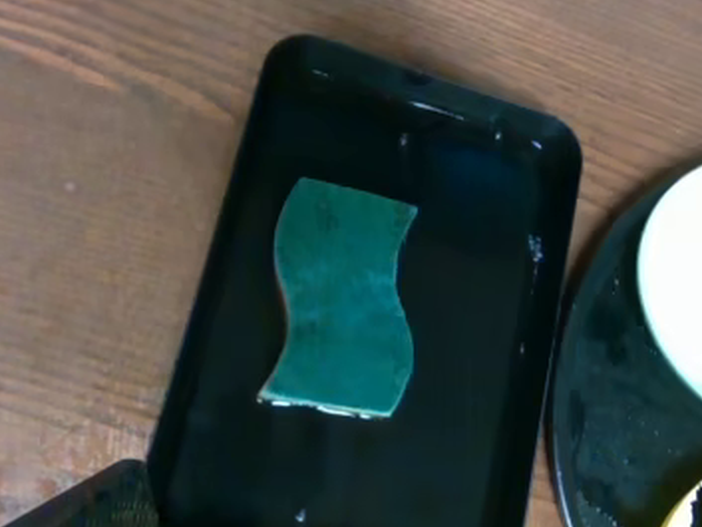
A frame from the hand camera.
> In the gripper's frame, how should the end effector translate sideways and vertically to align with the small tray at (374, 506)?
left by 27 mm, down by 195 mm
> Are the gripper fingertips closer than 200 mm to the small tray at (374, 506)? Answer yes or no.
no
